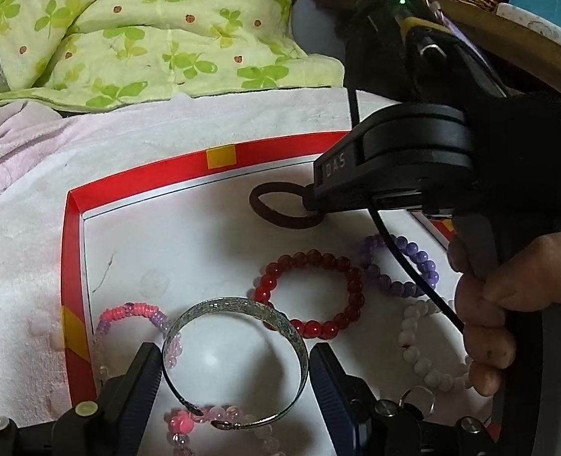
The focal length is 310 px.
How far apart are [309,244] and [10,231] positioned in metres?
0.260

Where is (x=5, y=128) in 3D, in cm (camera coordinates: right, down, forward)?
(-35.3, -15.3, 27.4)

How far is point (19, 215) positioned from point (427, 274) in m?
0.353

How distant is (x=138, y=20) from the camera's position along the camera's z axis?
0.495 metres

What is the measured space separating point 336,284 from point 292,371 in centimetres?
6.1

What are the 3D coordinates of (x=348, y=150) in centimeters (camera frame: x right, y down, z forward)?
(2.7, -3.0, 11.6)

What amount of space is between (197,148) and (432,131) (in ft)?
0.882

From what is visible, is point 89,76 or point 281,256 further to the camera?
point 89,76

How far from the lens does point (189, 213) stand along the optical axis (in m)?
0.214

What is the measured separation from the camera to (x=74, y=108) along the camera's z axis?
400mm

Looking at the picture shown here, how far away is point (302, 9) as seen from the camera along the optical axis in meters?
0.770

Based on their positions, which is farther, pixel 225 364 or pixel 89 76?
pixel 89 76

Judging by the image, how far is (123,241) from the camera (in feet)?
0.623

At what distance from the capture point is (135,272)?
17.2cm

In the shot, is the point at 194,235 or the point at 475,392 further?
the point at 194,235

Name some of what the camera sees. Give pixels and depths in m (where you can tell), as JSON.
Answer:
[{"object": "silver cuff bangle", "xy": [232, 307]}, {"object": "red bead bracelet", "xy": [308, 294]}, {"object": "red-rimmed white tray", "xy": [72, 246], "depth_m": 0.164}]

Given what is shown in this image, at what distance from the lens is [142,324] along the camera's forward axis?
5.77 inches

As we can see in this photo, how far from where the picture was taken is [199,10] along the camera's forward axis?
0.528 m
